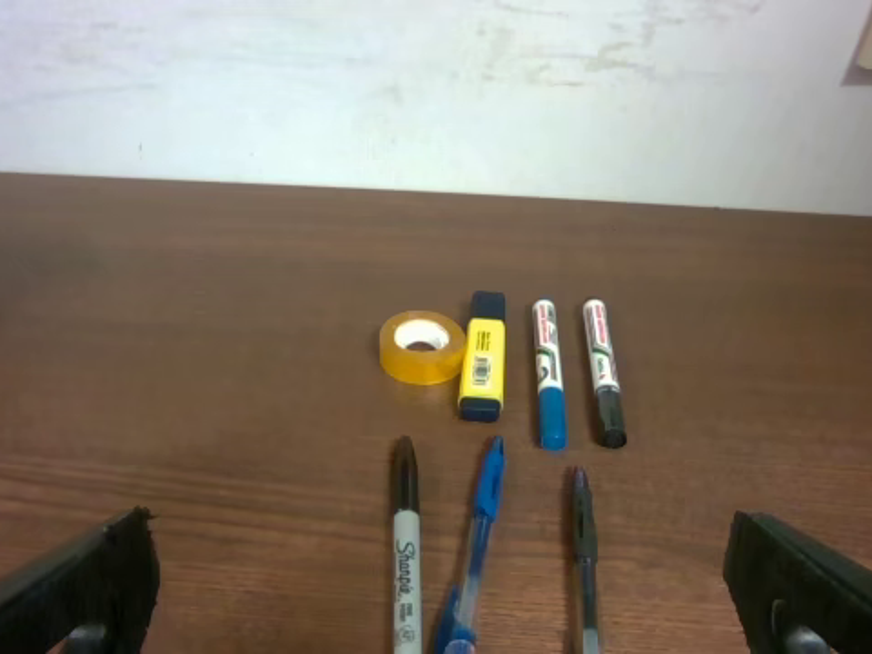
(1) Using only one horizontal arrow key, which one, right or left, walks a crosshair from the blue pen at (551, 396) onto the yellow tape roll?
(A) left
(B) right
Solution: (A) left
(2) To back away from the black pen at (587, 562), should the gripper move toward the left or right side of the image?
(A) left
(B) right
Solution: (A) left
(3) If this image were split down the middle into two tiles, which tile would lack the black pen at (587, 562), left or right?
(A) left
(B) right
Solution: (A) left
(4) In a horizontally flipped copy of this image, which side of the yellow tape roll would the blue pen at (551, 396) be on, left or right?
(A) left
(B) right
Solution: (A) left
